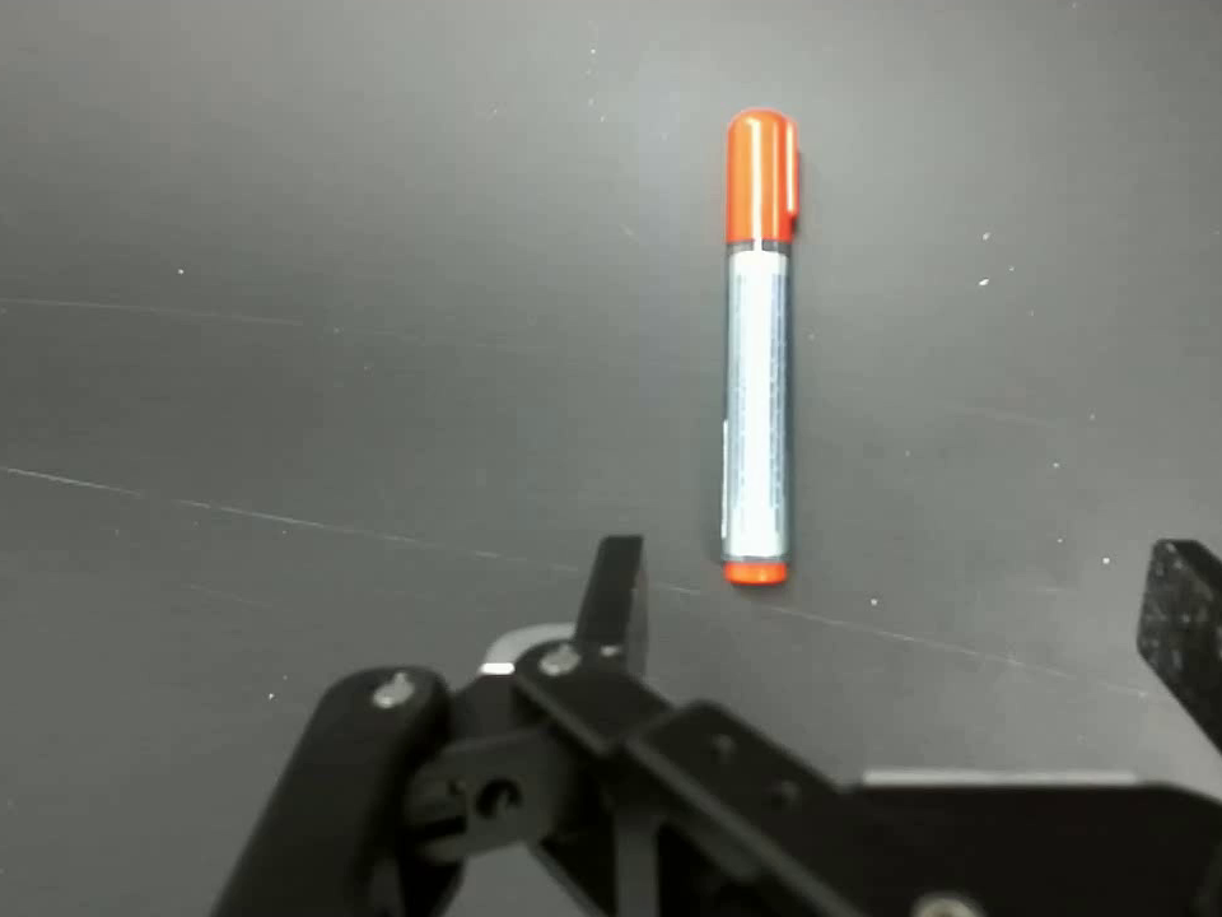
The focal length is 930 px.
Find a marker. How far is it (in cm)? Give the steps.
Position in the image: (763, 150)
Opposite edges: (757, 584), (763, 110)
Apparent size = √((763 - 757)² + (584 - 110)²) = 474 px
Actual size ≈ 13.2 cm
Distance from the camera = focal length × actual size / apparent size = 930 × 13.2 / 474 = 25.9 cm
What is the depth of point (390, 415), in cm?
27.9
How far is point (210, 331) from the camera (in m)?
0.283
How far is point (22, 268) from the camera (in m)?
0.288
